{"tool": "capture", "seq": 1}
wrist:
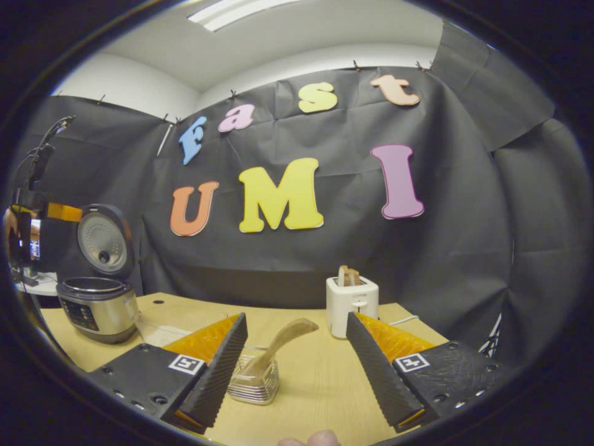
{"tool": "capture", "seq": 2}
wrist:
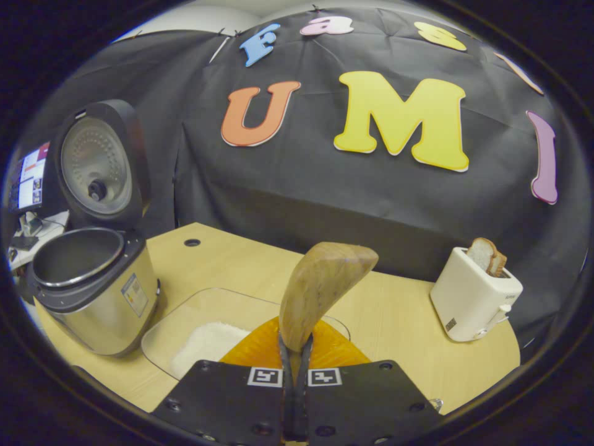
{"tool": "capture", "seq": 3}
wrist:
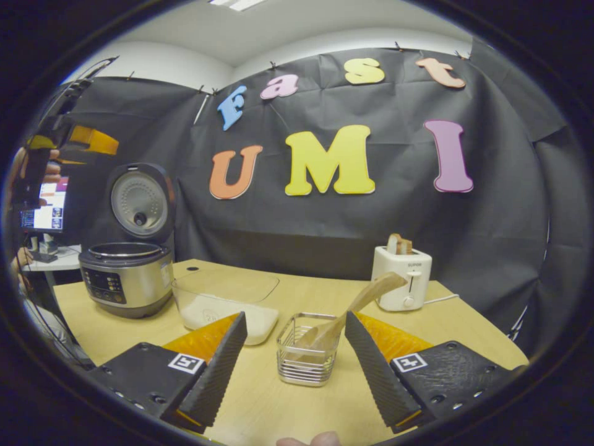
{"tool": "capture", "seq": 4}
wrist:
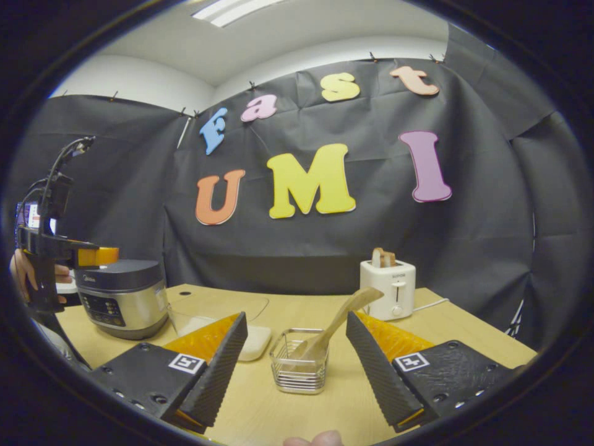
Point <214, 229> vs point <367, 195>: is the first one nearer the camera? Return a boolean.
false

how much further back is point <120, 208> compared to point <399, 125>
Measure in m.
0.262

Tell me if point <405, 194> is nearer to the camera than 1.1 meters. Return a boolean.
true

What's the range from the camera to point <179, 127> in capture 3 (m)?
1.146

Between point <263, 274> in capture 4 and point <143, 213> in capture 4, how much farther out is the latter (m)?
0.231

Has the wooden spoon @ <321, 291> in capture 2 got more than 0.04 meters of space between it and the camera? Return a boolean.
true

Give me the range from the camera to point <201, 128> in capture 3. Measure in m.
1.192

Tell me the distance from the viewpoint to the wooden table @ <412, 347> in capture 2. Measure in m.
0.247

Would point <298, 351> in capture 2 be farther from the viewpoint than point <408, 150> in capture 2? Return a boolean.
false

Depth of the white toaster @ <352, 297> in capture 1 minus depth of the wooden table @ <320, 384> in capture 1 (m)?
0.189

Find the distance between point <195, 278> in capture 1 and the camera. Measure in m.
0.844

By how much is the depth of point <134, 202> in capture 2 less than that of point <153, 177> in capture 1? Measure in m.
0.923

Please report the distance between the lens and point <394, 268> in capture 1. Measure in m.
0.625

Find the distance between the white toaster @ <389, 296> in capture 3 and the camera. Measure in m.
0.429

